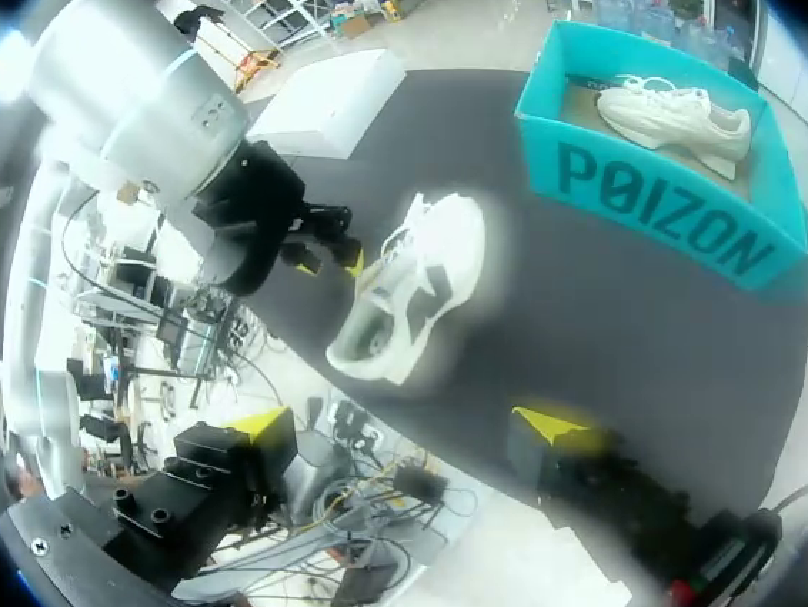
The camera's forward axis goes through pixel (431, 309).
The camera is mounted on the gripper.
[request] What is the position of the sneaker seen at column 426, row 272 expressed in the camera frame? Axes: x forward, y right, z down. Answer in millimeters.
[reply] (367, 24, -39)
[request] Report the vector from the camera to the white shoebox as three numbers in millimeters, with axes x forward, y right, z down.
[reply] (536, -177, -424)
